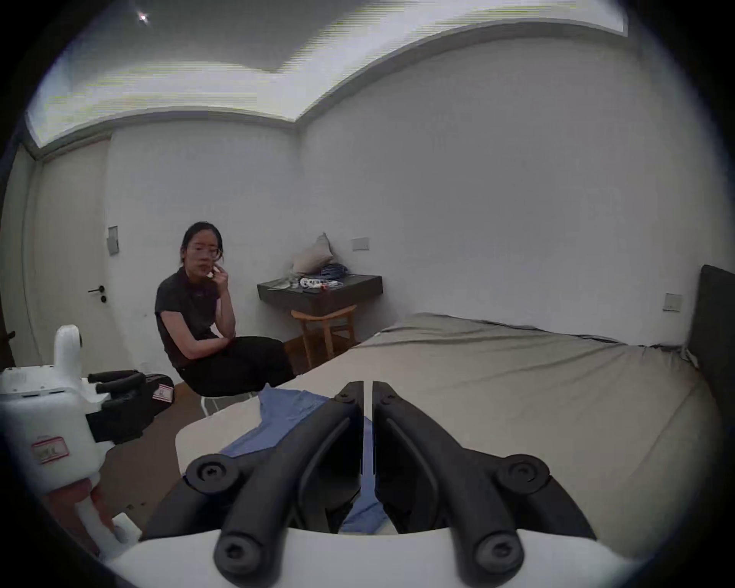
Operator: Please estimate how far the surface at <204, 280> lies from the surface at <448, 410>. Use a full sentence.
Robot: Going straight from the surface at <204, 280> to the surface at <448, 410> covers 106.1 cm.
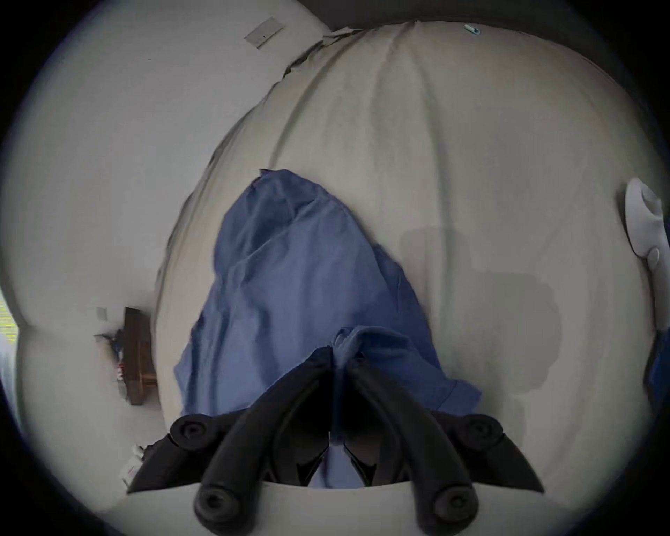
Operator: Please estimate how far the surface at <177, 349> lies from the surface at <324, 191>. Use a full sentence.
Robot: Going straight from the surface at <177, 349> to the surface at <324, 191> covers 62.1 cm.
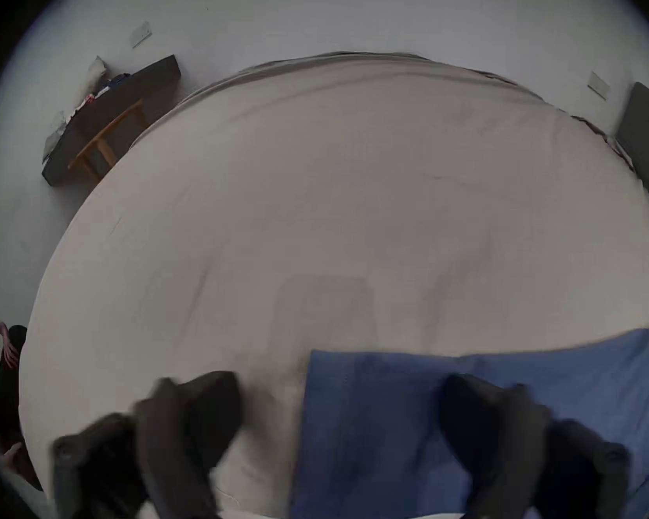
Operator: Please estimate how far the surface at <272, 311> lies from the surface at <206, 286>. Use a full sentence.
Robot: Going straight from the surface at <272, 311> to the surface at <206, 286> covers 5.4 cm.
